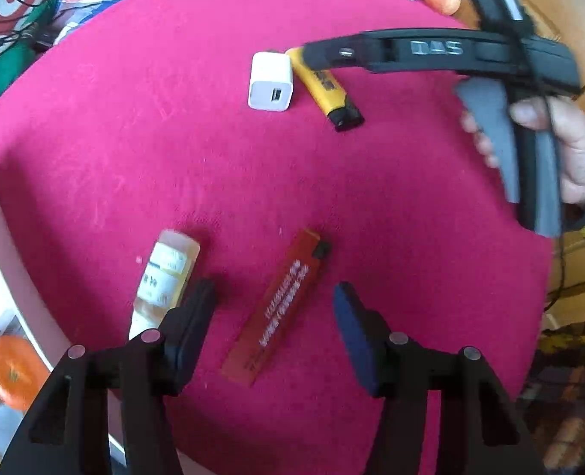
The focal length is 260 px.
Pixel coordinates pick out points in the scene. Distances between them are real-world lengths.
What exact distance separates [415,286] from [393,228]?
0.039 m

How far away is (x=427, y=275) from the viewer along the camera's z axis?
0.153 metres

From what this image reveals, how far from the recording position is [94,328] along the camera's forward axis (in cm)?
10.4

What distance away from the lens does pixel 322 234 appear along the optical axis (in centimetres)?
14.4

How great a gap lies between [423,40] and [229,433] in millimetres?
213

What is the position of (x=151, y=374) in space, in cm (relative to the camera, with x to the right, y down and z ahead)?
(-4.0, 4.0, 6.1)

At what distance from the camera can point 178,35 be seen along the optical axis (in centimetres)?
16.1

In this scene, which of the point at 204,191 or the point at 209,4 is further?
the point at 209,4

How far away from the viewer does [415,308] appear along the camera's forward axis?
5.75 inches

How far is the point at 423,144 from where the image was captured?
181 mm

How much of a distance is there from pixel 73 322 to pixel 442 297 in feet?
0.734

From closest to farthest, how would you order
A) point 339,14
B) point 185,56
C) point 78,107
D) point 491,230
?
point 78,107 → point 185,56 → point 491,230 → point 339,14

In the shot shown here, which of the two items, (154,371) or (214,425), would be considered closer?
(154,371)

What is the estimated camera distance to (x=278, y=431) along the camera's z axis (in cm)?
11.3

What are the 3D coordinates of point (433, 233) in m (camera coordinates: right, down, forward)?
(0.096, -0.002, 0.162)

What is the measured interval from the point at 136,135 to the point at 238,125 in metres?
0.066

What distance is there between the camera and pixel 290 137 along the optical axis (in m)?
0.155

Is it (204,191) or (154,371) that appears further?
(204,191)

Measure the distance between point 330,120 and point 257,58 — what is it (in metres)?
0.062

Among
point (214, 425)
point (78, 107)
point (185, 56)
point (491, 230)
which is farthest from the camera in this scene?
point (491, 230)

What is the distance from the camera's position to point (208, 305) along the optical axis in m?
0.102

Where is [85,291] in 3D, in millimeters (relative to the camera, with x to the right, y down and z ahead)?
(-110, 31, 107)

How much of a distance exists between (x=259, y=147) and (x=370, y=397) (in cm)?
16.1
